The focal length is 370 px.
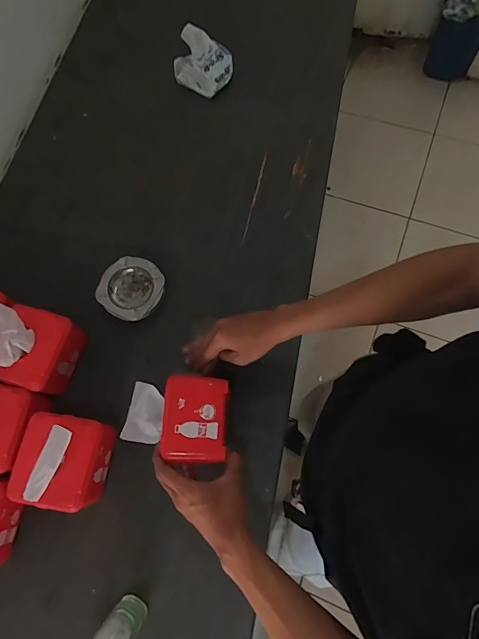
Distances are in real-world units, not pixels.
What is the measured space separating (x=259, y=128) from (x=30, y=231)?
1.833ft

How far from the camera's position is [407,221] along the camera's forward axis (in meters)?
1.585

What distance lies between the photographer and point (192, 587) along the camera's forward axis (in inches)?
22.11

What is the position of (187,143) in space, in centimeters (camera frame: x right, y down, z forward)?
(-12.3, -41.9, 89.1)

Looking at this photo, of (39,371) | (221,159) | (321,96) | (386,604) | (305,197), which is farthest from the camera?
(321,96)

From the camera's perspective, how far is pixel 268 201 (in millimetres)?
775

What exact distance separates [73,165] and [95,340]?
441 millimetres

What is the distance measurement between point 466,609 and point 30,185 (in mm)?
968

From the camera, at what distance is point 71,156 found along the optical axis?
86.4 centimetres

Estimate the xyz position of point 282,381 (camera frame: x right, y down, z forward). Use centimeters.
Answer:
(8.0, 11.3, 68.7)

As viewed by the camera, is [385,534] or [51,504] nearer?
[385,534]

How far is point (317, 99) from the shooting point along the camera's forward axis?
1.006m

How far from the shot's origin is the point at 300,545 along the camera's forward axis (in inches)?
25.92

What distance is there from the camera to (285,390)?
68.7 centimetres

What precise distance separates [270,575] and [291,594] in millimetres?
28

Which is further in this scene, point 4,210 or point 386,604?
point 4,210

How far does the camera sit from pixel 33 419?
1.886 ft

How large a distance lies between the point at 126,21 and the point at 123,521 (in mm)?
1252

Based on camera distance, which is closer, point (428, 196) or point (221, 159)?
point (221, 159)

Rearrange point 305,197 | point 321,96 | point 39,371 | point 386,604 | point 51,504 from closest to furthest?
1. point 386,604
2. point 51,504
3. point 39,371
4. point 305,197
5. point 321,96

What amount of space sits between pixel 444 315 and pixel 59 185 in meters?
0.825

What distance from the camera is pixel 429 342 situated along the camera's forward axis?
46.5 centimetres

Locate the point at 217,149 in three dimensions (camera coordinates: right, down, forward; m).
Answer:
(-0.052, -0.400, 0.880)
